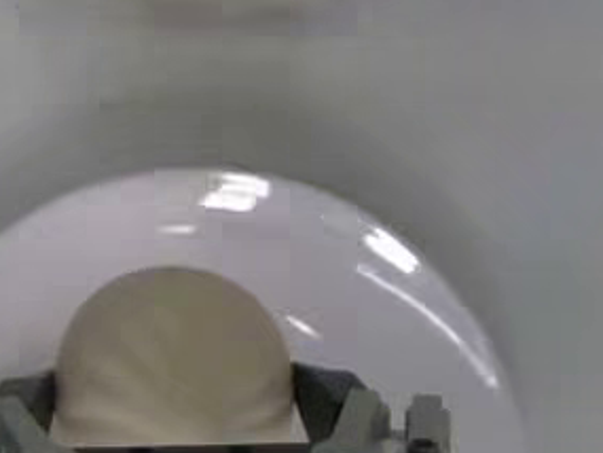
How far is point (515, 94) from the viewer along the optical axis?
407mm

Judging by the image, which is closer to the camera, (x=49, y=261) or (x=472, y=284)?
(x=49, y=261)

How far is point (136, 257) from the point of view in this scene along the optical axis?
32.8 centimetres

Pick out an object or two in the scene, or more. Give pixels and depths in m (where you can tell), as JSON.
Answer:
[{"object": "plate", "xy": [388, 286], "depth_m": 0.358}, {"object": "bun", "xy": [174, 352]}]

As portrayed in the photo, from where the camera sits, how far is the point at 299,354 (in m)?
0.354

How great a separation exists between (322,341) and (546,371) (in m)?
0.125

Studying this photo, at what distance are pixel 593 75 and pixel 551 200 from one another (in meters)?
0.075

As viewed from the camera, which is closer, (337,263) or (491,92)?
(337,263)

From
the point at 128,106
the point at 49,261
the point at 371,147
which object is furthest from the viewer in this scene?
the point at 371,147

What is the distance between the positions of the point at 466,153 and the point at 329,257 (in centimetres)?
10.1

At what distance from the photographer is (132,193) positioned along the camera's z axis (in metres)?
0.321

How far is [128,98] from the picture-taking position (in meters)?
0.349

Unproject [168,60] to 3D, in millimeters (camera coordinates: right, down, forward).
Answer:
(-70, -86, 357)

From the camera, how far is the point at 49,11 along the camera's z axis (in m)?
0.342

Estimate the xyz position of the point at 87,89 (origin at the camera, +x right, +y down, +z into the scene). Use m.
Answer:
(-0.109, -0.070, 0.344)

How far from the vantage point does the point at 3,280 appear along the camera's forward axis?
0.304 m

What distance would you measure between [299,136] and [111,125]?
0.098m

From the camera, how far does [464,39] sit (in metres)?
0.402
